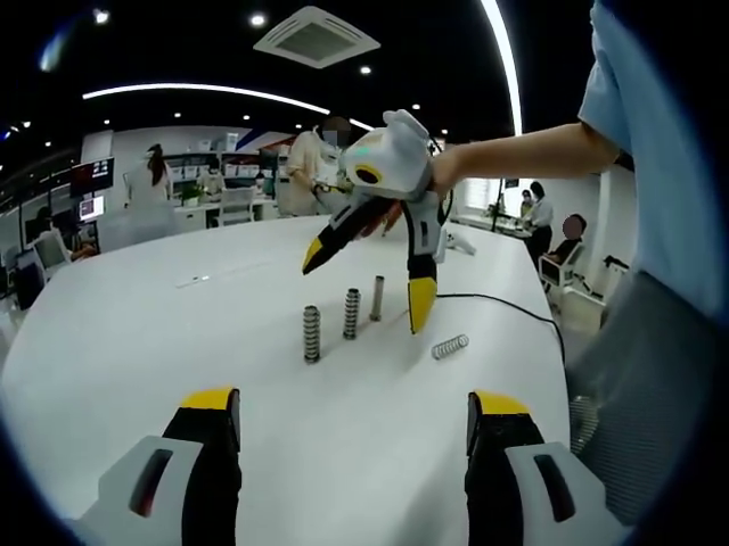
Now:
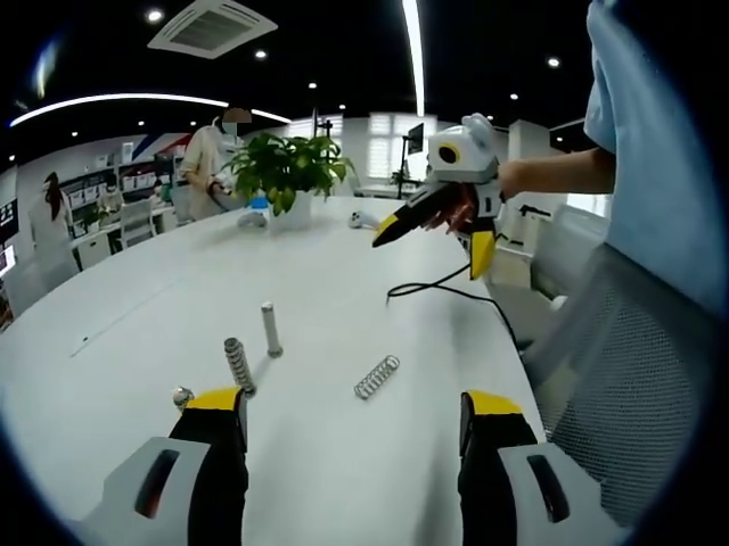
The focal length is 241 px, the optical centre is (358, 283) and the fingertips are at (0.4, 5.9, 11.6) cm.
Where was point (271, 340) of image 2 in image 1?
[375, 306]
